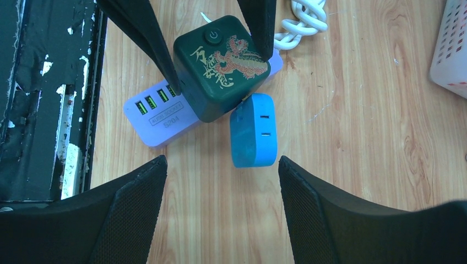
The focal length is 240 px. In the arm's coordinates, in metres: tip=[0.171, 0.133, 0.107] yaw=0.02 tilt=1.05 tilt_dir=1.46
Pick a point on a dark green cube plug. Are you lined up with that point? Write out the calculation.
Dark green cube plug: at (222, 70)
Going straight down, the gripper lands at: (204, 165)
Offset right in the picture ≈ 0.000 m
Offset up in the picture ≈ 0.062 m
Picture right, in the arm's axes = (cos(yaw), sin(yaw)) = (cos(0.02), sin(0.02)) = (1.000, 0.020)
Picture up, in the arm's axes = (-sin(yaw), cos(yaw)) = (-0.020, 1.000)
Move = offset right * picture right + offset up * picture up = 0.000 * (1.000, 0.020) + 0.062 * (-0.020, 1.000) = (-0.001, 0.062) m
New position = tip + move = (0.171, 0.133) + (-0.001, 0.062) = (0.170, 0.195) m
Distance to move = sqrt((-0.001)^2 + 0.062^2) = 0.062 m
Lined up (within 0.02 m)? 0.062 >= 0.02, so no
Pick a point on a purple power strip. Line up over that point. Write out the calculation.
Purple power strip: at (161, 119)
Going straight down, the gripper lands at: (204, 165)
Offset right in the picture ≈ -0.043 m
Offset up in the picture ≈ 0.039 m
Picture right, in the arm's axes = (cos(yaw), sin(yaw)) = (cos(0.02), sin(0.02)) = (1.000, 0.020)
Picture up, in the arm's axes = (-sin(yaw), cos(yaw)) = (-0.020, 1.000)
Move = offset right * picture right + offset up * picture up = -0.043 * (1.000, 0.020) + 0.039 * (-0.020, 1.000) = (-0.044, 0.038) m
New position = tip + move = (0.171, 0.133) + (-0.044, 0.038) = (0.127, 0.171) m
Distance to move = sqrt((-0.044)^2 + 0.038^2) = 0.058 m
Lined up to begin with (within 0.02 m)? 0.058 >= 0.02, so no
